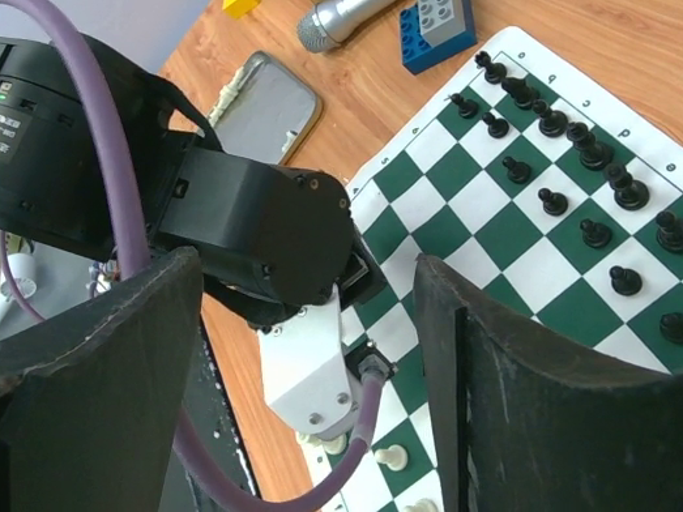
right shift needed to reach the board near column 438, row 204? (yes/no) yes
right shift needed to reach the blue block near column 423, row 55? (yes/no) yes
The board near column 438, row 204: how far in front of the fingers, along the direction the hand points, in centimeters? 19.0 cm
